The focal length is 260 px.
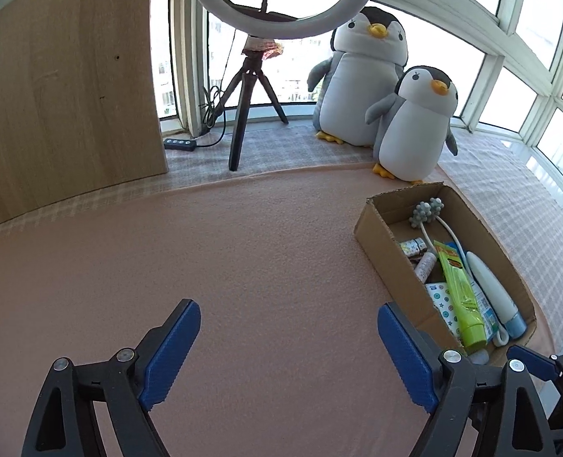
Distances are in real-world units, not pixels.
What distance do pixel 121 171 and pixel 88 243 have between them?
0.435ft

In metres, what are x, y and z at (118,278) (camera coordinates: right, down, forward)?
(-0.198, 0.060, 0.260)

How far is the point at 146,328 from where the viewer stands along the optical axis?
228 mm

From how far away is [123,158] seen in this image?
342 mm

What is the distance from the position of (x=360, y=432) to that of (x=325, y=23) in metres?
0.463

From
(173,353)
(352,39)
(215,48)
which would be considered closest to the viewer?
(173,353)

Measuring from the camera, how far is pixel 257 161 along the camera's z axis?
419mm

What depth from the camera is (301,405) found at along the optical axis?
195 millimetres

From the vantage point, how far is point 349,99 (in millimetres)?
404

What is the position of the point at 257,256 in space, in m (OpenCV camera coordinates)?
(-0.028, 0.033, 0.299)

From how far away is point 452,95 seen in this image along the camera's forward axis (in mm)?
285

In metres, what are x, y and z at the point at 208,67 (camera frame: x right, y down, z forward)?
(-0.137, -0.300, 0.392)

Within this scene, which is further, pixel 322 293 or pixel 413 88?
pixel 413 88

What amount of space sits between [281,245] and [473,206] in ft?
1.300

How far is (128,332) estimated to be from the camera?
22.1 centimetres

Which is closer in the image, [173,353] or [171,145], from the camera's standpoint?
[173,353]

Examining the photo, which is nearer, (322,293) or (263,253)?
(322,293)

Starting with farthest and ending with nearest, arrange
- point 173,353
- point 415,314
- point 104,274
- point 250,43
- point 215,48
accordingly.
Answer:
point 215,48 → point 250,43 → point 104,274 → point 415,314 → point 173,353

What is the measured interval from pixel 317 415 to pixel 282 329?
0.095m

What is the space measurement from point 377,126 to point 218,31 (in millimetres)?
347

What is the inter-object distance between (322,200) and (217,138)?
0.785 feet

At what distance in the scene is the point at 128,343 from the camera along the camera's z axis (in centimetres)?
21.4

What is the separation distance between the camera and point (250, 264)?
29.0 cm
